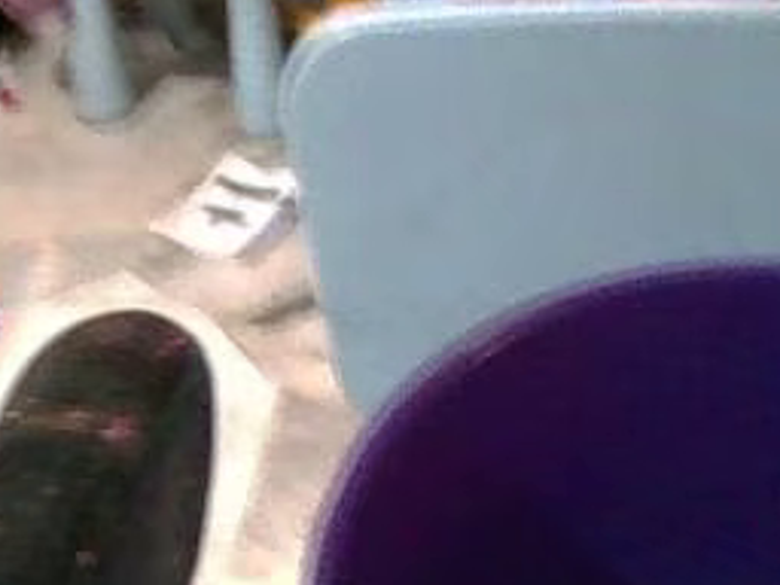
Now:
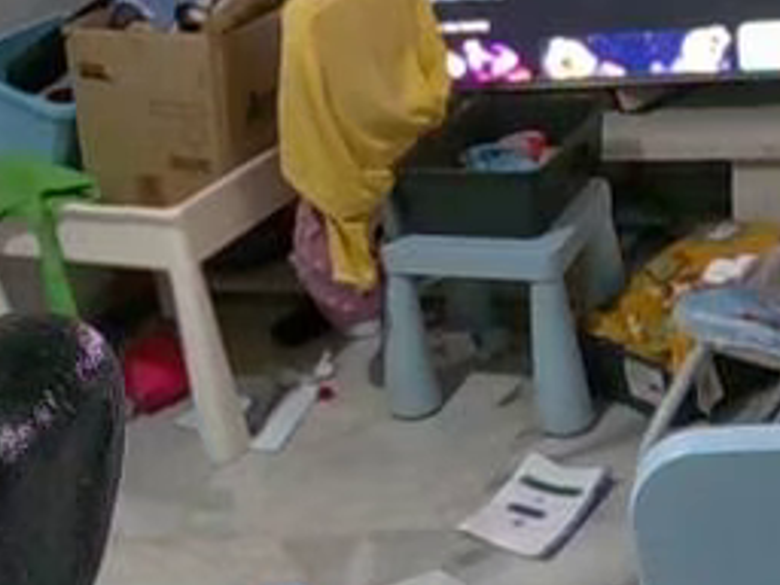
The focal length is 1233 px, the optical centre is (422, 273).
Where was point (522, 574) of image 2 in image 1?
[216, 274]
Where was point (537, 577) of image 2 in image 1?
[232, 277]
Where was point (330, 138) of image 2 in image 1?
out of view
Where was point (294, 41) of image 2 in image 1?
out of view
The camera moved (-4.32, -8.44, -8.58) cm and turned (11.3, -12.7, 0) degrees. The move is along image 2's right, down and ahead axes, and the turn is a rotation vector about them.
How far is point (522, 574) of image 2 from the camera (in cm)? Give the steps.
In image 1: (216, 274)
Lens distortion: small
Corrected for the turn = (216, 274) rotated by (-11.3, 12.7, 0) degrees = (491, 520)
Disparity in y = 520 - 574 = -54 px
Pixels from centre = 520 - 273 = 247 px
Depth = (focal length × move down - pixels from centre × move ahead) / disparity = (1233 × (-8.44) - 247 × (-8.58)) / (-54) = (-10406.52 - (-2119.26)) / (-54) = -8287.26 / (-54) = 153.5 cm
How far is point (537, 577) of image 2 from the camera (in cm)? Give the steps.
In image 1: (232, 277)
Lens distortion: small
Corrected for the turn = (232, 277) rotated by (-11.3, 12.7, 0) degrees = (507, 523)
Disparity in y = 523 - 577 = -54 px
Pixels from centre = 523 - 273 = 250 px
Depth = (focal length × move down - pixels from centre × move ahead) / disparity = (1233 × (-8.44) - 250 × (-8.58)) / (-54) = (-10406.52 - (-2145)) / (-54) = -8261.52 / (-54) = 153.0 cm
